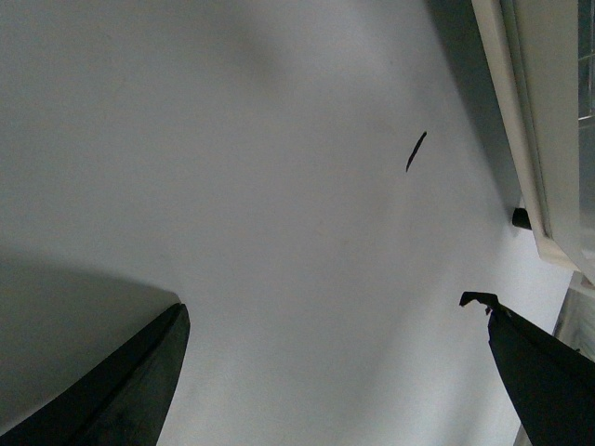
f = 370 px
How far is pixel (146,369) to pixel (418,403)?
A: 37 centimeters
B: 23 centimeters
B: 23 centimeters
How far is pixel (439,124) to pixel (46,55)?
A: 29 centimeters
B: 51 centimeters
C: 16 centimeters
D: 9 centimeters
C: 16 centimeters
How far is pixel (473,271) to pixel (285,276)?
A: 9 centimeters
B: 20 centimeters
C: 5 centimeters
B: 20 centimeters
